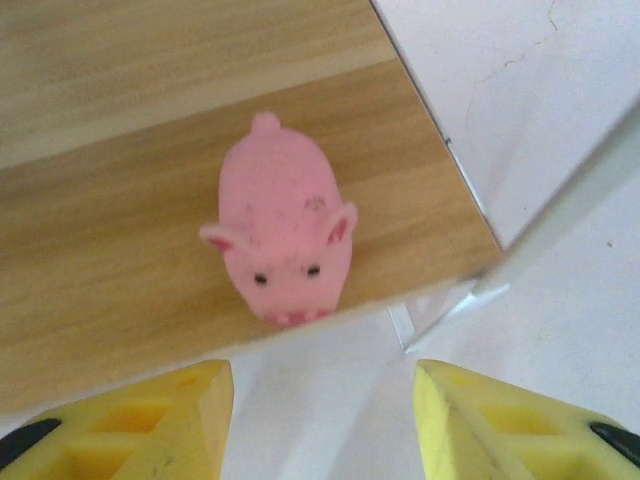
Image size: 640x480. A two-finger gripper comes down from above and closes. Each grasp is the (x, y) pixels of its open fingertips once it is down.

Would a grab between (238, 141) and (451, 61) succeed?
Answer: No

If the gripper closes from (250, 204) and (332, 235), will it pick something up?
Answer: No

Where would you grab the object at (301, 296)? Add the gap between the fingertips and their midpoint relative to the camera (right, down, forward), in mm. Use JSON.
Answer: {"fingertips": [[191, 225], [400, 226]], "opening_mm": 56, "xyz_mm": [-7, -4, 104]}

